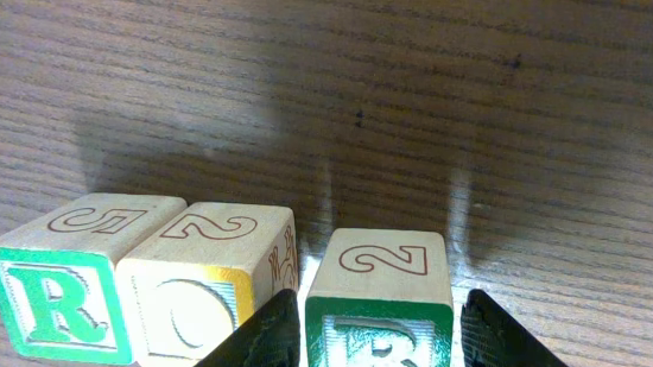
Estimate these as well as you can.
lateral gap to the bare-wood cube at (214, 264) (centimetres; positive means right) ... -3.3
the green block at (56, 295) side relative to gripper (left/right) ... left
